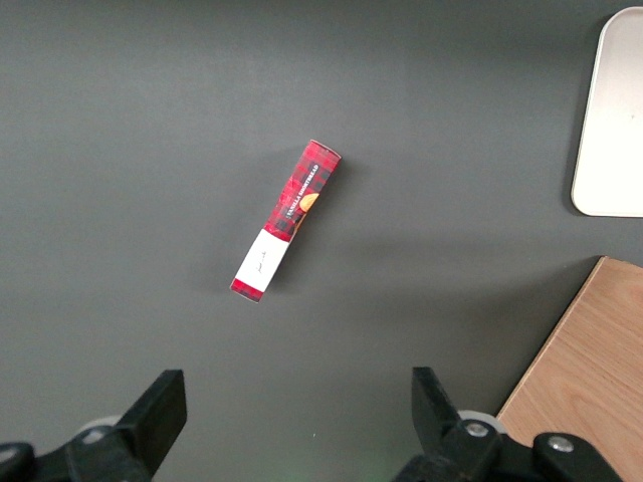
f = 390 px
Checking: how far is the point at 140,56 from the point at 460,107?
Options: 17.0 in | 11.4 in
17.0 in
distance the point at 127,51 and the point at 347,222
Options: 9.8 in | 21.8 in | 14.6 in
14.6 in
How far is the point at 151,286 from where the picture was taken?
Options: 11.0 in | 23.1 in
23.1 in
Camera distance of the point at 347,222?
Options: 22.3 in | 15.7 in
22.3 in
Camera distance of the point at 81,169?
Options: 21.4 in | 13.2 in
21.4 in
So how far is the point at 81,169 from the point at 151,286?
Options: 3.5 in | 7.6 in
7.6 in
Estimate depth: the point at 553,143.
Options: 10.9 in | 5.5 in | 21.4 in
21.4 in
